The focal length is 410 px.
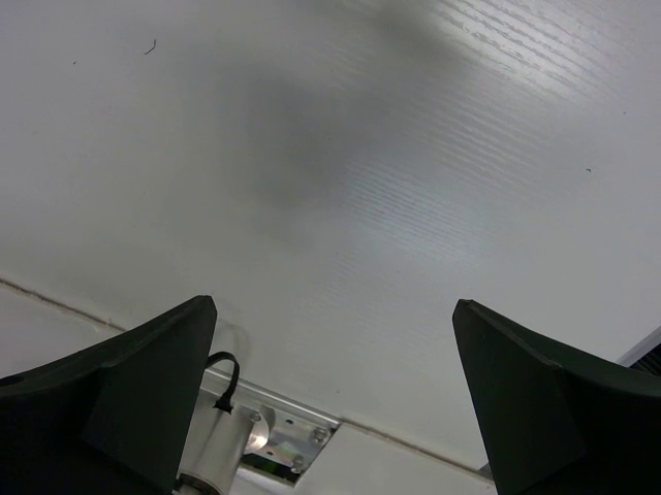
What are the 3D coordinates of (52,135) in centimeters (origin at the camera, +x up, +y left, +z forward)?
(7.6, 18.5, 25.9)

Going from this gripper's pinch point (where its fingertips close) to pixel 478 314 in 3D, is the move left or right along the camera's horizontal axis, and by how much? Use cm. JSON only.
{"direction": "right", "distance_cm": 4.6}

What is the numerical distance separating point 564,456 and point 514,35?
0.191 meters

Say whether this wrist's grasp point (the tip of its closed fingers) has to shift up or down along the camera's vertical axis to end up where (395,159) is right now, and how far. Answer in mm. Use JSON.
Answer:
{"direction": "up", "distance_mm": 76}

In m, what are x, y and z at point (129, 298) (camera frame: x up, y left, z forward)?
(-0.038, 0.169, 0.328)

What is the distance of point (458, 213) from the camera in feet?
0.815

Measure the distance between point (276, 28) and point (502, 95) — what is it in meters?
0.122

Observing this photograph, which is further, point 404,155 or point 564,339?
point 564,339

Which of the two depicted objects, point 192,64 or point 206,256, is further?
point 206,256

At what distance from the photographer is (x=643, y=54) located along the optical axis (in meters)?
0.192

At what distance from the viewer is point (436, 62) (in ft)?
0.675

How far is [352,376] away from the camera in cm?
33.9

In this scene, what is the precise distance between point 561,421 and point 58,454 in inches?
3.57

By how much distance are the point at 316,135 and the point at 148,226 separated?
0.142m

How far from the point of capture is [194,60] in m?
0.222

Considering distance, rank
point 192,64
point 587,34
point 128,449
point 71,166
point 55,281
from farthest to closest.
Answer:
point 55,281
point 71,166
point 192,64
point 587,34
point 128,449

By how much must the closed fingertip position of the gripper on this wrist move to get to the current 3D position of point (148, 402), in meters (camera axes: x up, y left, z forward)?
(-0.015, 0.043, -0.051)

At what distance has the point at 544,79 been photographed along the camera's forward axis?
203mm

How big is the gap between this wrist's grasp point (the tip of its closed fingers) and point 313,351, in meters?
0.190

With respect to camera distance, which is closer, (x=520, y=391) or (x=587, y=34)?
(x=520, y=391)

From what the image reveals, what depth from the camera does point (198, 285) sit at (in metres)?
0.309

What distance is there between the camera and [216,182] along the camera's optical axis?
26.0 centimetres

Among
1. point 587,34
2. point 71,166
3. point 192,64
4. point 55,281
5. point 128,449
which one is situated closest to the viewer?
point 128,449

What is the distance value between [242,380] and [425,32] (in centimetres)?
30.4

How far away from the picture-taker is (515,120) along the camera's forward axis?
215 millimetres

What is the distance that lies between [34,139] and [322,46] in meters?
0.201

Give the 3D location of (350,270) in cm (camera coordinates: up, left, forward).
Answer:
(-1.3, -0.9, 28.2)
